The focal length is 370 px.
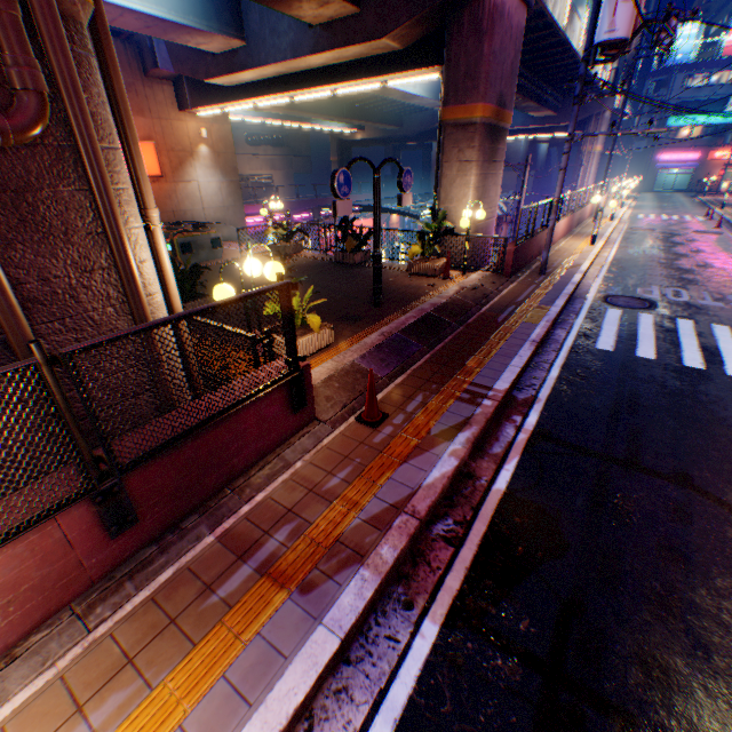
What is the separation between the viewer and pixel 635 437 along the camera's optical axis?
213 inches

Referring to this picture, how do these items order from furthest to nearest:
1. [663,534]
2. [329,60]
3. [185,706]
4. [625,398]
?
[329,60] → [625,398] → [663,534] → [185,706]

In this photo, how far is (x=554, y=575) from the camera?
11.8ft

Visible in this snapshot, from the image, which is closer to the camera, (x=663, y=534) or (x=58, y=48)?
(x=58, y=48)

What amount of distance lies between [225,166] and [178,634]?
25.7 m

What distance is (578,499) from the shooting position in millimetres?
4418

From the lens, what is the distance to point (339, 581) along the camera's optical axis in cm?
336

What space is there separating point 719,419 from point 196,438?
761cm

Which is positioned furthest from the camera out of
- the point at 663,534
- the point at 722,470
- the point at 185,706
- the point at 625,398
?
the point at 625,398

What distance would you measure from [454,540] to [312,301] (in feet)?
25.0

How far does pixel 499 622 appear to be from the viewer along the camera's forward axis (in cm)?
323

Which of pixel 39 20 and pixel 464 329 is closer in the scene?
pixel 39 20

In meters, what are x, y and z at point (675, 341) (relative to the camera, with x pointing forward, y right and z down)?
(8.37, 7.07, -0.56)

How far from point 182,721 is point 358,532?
190 centimetres

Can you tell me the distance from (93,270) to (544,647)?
5671 millimetres

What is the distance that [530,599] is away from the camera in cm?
340

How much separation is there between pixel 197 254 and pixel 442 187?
32.0 ft

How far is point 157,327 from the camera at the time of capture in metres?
3.02

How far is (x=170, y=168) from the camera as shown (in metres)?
20.3

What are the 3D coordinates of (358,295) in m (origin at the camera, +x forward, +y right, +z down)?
(10.58, -0.21, -2.03)

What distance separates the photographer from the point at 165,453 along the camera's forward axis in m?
3.57

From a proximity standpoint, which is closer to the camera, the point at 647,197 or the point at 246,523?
the point at 246,523

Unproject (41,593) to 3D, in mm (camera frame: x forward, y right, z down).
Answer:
(2975, -2635, 1845)
